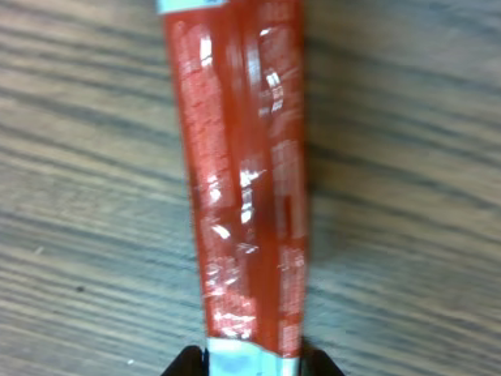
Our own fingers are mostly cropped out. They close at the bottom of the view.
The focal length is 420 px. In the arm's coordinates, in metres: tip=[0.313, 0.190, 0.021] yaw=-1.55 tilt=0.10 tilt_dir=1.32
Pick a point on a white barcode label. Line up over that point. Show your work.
White barcode label: at (252, 374)
Spot straight below the gripper: (263, 330)
Error right in the picture ~ -0.002 m
Error up in the picture ~ -0.012 m
Picture right, in the arm's axes = (cos(yaw), sin(yaw)) = (cos(-1.55), sin(-1.55)) = (0.021, -1.000)
Picture up, in the arm's axes = (-sin(yaw), cos(yaw)) = (1.000, 0.021)
Move = error right * picture right + error up * picture up = -0.002 * (0.021, -1.000) + (-0.012) * (1.000, 0.021) = (-0.012, 0.002) m
Goal = tip + move = (0.313, 0.190) + (-0.012, 0.002) = (0.301, 0.192) m
Distance to move = sqrt((-0.012)**2 + 0.002**2) = 0.012 m
Lined up before moving (within 0.02 m)? 0.012 < 0.02, so yes
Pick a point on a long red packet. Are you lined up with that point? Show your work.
Long red packet: at (231, 20)
Spot straight below the gripper: (263, 330)
Error right in the picture ~ -0.009 m
Error up in the picture ~ 0.072 m
Picture right, in the arm's axes = (cos(yaw), sin(yaw)) = (cos(-1.55), sin(-1.55)) = (0.021, -1.000)
Picture up, in the arm's axes = (-sin(yaw), cos(yaw)) = (1.000, 0.021)
Move = error right * picture right + error up * picture up = -0.009 * (0.021, -1.000) + 0.072 * (1.000, 0.021) = (0.072, 0.011) m
Goal = tip + move = (0.313, 0.190) + (0.072, 0.011) = (0.385, 0.201) m
Distance to move = sqrt(0.072**2 + 0.011**2) = 0.073 m
Lined up (within 0.02 m)? 0.073 >= 0.02, so no
